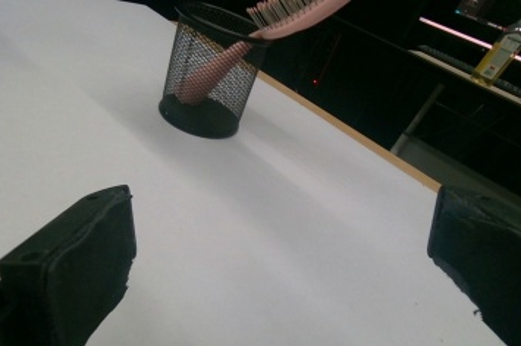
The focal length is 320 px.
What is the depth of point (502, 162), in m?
1.494
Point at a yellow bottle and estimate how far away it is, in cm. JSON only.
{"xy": [508, 44], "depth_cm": 99.9}
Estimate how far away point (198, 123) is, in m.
0.294
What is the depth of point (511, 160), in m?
1.471
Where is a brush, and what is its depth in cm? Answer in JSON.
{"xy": [282, 18], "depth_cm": 25.5}
